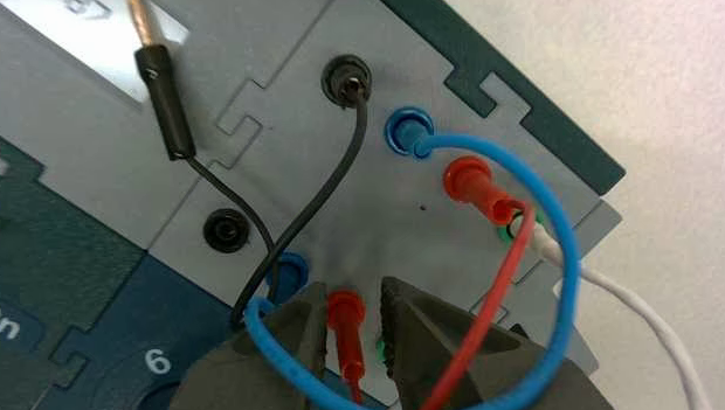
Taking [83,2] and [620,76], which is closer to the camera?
[83,2]

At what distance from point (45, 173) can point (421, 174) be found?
0.110 meters

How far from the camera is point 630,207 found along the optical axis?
0.258 m

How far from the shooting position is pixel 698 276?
276mm

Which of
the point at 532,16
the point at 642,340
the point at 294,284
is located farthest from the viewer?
the point at 642,340

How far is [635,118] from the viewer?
0.243 m

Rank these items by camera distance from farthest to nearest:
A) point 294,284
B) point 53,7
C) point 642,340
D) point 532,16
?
point 642,340 > point 532,16 > point 294,284 > point 53,7

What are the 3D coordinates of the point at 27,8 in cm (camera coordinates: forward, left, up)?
(12.4, 8.8, 5.2)

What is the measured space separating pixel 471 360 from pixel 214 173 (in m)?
0.091

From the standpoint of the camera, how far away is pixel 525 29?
8.82 inches

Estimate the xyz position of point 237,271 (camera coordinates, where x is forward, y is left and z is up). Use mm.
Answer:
(154, 39, -21)

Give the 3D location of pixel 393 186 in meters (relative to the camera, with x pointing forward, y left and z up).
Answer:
(0.150, -0.009, 0.006)

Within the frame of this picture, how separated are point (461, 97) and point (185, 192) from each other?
0.277ft

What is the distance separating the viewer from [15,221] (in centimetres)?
14.2

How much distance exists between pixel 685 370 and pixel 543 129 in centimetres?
23.3

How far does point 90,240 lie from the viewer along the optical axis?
146 mm

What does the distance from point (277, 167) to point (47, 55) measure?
69mm

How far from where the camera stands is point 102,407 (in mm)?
166

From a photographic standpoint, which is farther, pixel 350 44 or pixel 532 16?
pixel 532 16

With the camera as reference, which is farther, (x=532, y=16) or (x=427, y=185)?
(x=532, y=16)

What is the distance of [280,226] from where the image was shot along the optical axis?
0.494 feet

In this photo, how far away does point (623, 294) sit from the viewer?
27.6cm

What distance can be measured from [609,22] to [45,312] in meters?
0.252
